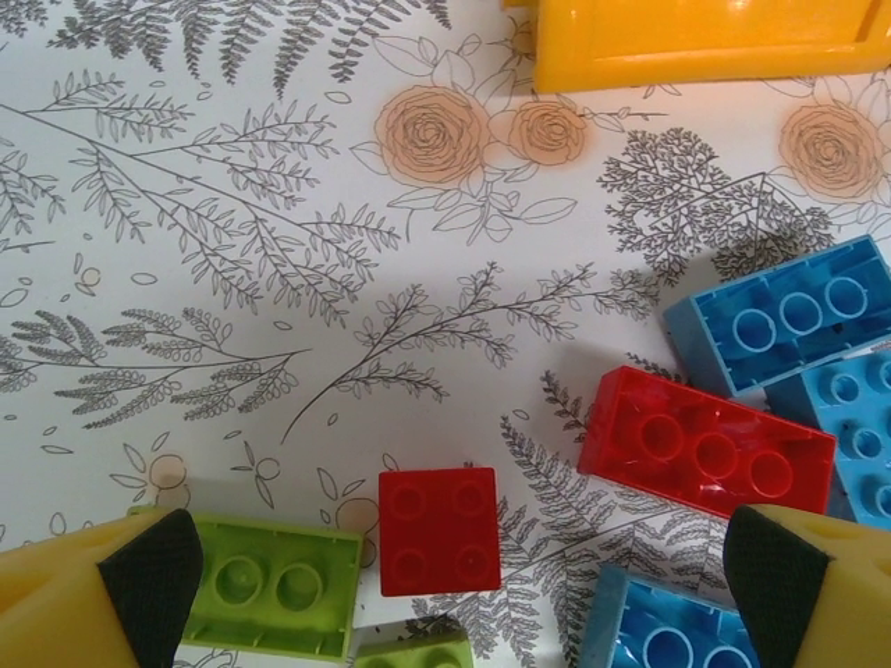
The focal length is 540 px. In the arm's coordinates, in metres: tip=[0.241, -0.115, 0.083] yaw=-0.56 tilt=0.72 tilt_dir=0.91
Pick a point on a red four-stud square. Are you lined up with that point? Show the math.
Red four-stud square: pixel (439, 529)
Spot straight below the gripper: (443, 515)
Offset right in the image ≈ -0.001 m
Offset up in the image ≈ -0.004 m
Image right, in the arm's axes = (cos(yaw), sin(yaw)) = (cos(-0.56), sin(-0.56)) = (0.847, -0.531)
Image up, in the arm's axes = (-sin(yaw), cos(yaw)) = (0.531, 0.847)
Move = offset right × image right + offset up × image up = -0.001 × (0.847, -0.531) + (-0.004) × (0.531, 0.847) = (-0.003, -0.003) m
New position = tip + move = (0.241, -0.115) + (-0.003, -0.003) = (0.238, -0.118) m
Length of the move = √((-0.003)² + (-0.003)²) = 0.004 m
Lined up (within 0.02 m)? 0.004 < 0.02, so yes
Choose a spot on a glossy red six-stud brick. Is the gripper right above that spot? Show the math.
Glossy red six-stud brick: pixel (703, 448)
Spot straight below the gripper: (443, 515)
Offset right in the image ≈ 0.074 m
Offset up in the image ≈ 0.016 m
Image right, in the arm's axes = (cos(yaw), sin(yaw)) = (cos(-0.56), sin(-0.56)) = (0.847, -0.531)
Image up, in the arm's axes = (-sin(yaw), cos(yaw)) = (0.531, 0.847)
Move = offset right × image right + offset up × image up = 0.074 × (0.847, -0.531) + 0.016 × (0.531, 0.847) = (0.071, -0.026) m
New position = tip + move = (0.241, -0.115) + (0.071, -0.026) = (0.312, -0.141) m
Length of the move = √(0.071² + (-0.026)²) = 0.076 m
Lined up (within 0.02 m)? 0.076 ≥ 0.02, so no
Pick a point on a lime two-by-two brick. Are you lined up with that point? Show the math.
Lime two-by-two brick: pixel (272, 603)
Spot straight below the gripper: (443, 515)
Offset right in the image ≈ -0.045 m
Offset up in the image ≈ -0.024 m
Image right, in the arm's axes = (cos(yaw), sin(yaw)) = (cos(-0.56), sin(-0.56)) = (0.847, -0.531)
Image up, in the arm's axes = (-sin(yaw), cos(yaw)) = (0.531, 0.847)
Move = offset right × image right + offset up × image up = -0.045 × (0.847, -0.531) + (-0.024) × (0.531, 0.847) = (-0.051, 0.004) m
New position = tip + move = (0.241, -0.115) + (-0.051, 0.004) = (0.190, -0.111) m
Length of the move = √((-0.051)² + 0.004²) = 0.051 m
Lined up (within 0.02 m)? 0.051 ≥ 0.02, so no
